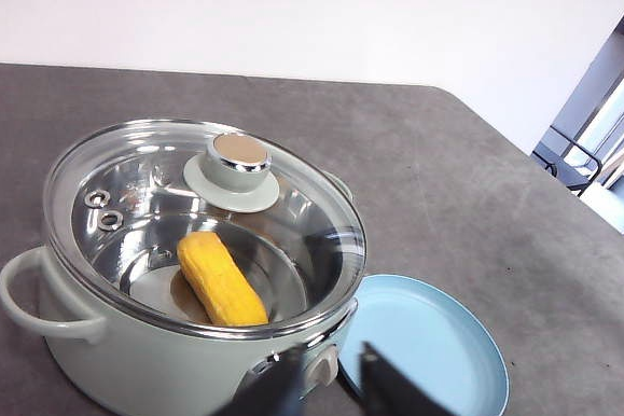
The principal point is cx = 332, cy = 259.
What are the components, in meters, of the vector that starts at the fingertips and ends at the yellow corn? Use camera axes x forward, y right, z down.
(0.272, -0.084, 0.006)
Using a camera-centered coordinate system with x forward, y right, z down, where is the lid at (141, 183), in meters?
(0.393, -0.153, -0.061)
